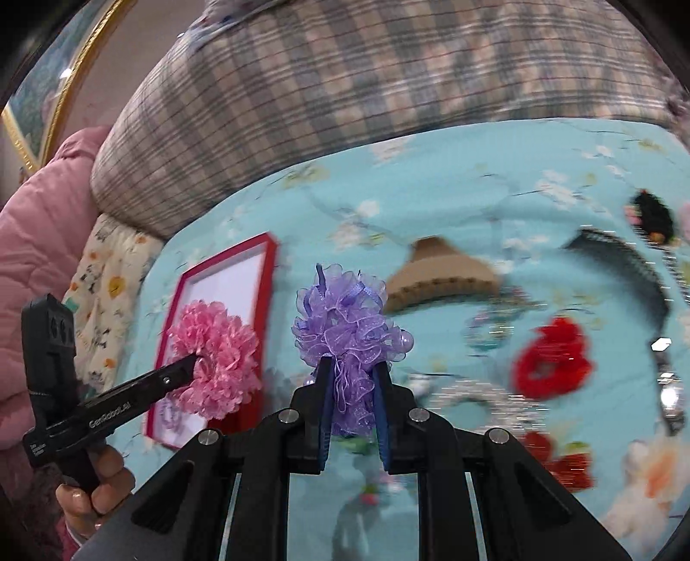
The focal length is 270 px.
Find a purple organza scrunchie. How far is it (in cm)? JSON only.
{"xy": [349, 324], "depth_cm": 12.3}
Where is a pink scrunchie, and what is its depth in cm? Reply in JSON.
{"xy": [214, 354], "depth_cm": 17.4}
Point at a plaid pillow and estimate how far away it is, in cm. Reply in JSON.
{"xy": [388, 78], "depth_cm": 28.9}
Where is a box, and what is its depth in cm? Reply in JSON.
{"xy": [242, 276], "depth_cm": 36.2}
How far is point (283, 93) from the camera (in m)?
0.304
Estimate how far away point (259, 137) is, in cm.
36.4
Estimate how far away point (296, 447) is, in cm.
6.8
